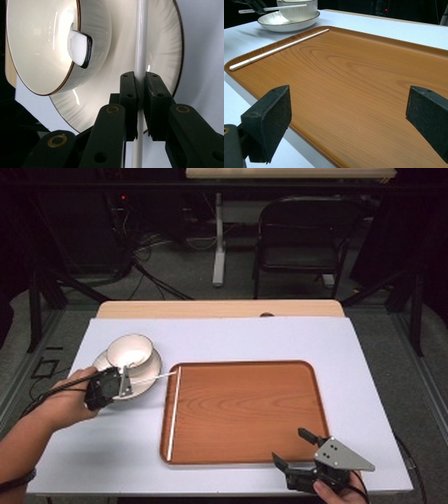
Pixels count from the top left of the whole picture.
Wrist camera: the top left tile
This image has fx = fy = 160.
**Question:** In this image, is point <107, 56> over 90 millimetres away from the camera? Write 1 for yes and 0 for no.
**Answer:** 1

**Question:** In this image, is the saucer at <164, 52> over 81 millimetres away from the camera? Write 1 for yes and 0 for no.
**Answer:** 1

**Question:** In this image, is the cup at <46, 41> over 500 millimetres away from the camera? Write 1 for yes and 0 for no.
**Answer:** 0

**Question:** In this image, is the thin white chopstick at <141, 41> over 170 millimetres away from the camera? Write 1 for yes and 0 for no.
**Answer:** 0

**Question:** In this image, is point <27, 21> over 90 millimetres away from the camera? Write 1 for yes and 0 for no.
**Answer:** 1

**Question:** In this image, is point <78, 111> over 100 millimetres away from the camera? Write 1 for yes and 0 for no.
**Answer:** 1

